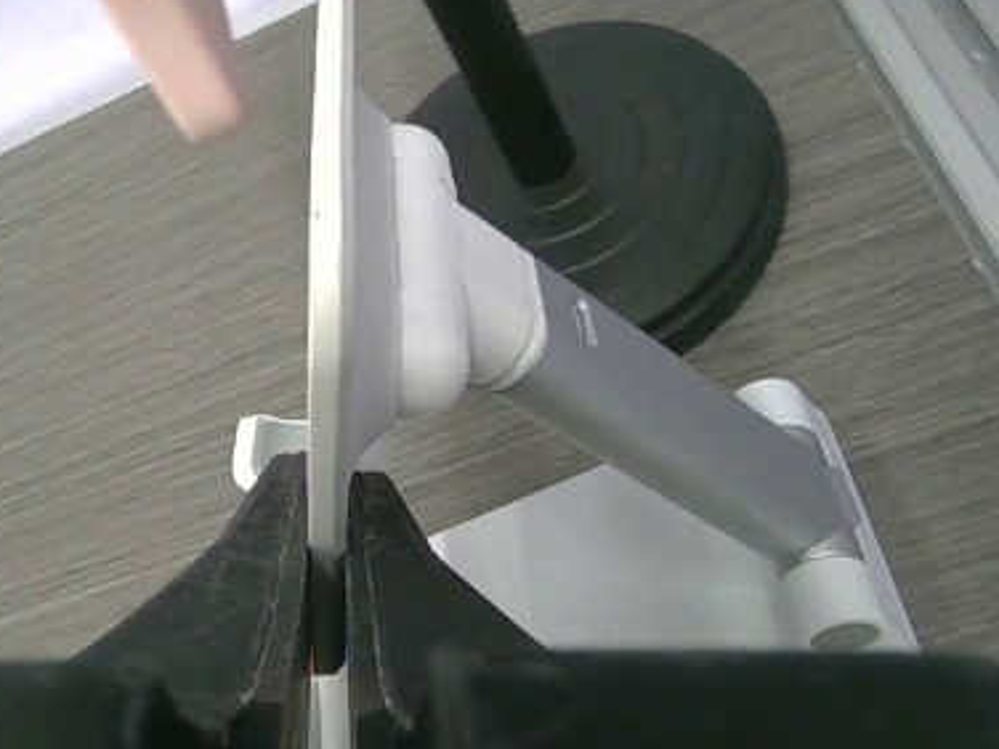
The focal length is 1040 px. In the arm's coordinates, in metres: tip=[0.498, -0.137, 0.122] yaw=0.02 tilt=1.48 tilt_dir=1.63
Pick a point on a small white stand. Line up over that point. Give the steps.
Small white stand: pixel (724, 508)
Going straight down, the gripper lands at: (523, 690)
Error right in the image ~ 0.051 m
Error up in the image ~ 0.008 m
Image right, in the arm's axes = (cos(yaw), sin(yaw)) = (cos(0.02), sin(0.02)) = (1.000, 0.020)
Image up, in the arm's axes = (-sin(yaw), cos(yaw)) = (-0.020, 1.000)
Move = error right * image right + error up * image up = 0.051 * (1.000, 0.020) + 0.008 * (-0.020, 1.000) = (0.051, 0.009) m
Goal = tip + move = (0.498, -0.137) + (0.051, 0.009) = (0.549, -0.128) m
Length of the move = sqrt(0.051**2 + 0.009**2) = 0.052 m
Lined up already (within 0.02 m)? 0.052 >= 0.02, so no
